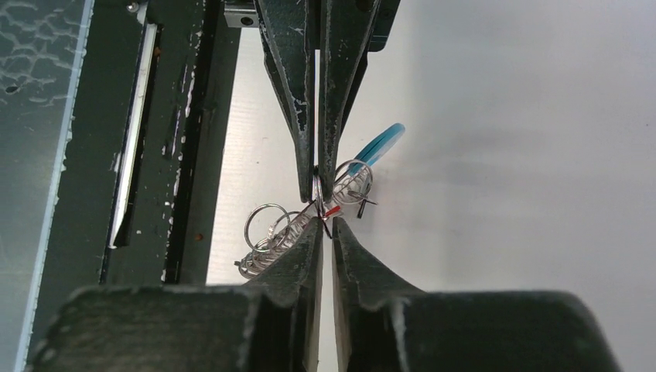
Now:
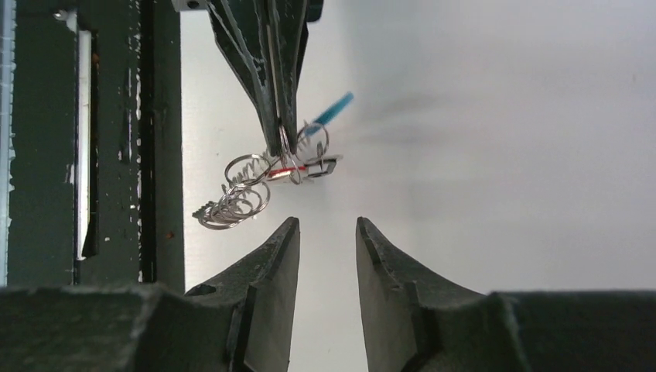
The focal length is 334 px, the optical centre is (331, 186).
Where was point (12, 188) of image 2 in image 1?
[64, 169]
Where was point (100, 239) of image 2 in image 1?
[132, 231]
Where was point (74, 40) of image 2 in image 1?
[141, 33]
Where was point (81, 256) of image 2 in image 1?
[113, 245]
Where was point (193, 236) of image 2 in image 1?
[220, 244]
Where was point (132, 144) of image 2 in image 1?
[177, 141]
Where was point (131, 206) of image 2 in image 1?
[166, 203]
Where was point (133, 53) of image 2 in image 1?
[192, 49]
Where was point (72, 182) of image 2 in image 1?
[116, 170]
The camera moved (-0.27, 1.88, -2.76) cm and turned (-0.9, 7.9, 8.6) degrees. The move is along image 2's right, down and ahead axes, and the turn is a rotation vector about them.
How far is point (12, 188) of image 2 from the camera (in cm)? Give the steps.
Match in image 1: (64, 169)
Lens distortion: small
Corrected for the turn = (64, 169) rotated by (0.9, -7.9, -8.6) degrees = (-21, 210)
Disparity in x = -21 - 12 = -33 px
Pixels from centre = -21 - 331 = -352 px
Depth = (focal length × move right - pixels from centre × move ahead) / disparity = (334 × (-0.27) - (-352) × (-2.76)) / (-33) = (-90.18 - 971.52) / (-33) = -1061.7 / (-33) = 32.2 cm
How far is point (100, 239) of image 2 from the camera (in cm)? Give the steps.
Match in image 1: (132, 231)
Lens distortion: small
Corrected for the turn = (132, 231) rotated by (0.9, -7.9, -8.6) degrees = (74, 266)
Disparity in y = 266 - 239 = 27 px
Pixels from centre = 266 - 186 = 80 px
Depth = (focal length × move down - pixels from centre × move ahead) / disparity = (334 × 1.88 - 80 × (-2.76)) / 27 = (627.92 - (-220.8)) / 27 = 848.72 / 27 = 31.4 cm
